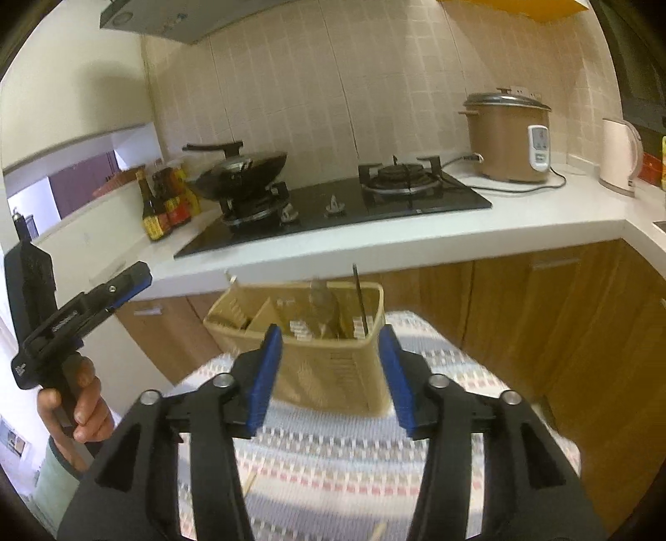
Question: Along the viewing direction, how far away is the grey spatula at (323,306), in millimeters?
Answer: 260 mm.

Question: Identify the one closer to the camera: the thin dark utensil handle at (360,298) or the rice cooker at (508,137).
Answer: The thin dark utensil handle.

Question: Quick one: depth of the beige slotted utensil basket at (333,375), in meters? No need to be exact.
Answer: 0.22 m.

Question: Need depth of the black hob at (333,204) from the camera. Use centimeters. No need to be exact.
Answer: 53 cm.

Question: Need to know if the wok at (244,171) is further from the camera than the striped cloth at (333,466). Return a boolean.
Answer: True

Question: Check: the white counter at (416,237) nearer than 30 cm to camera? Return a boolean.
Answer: False

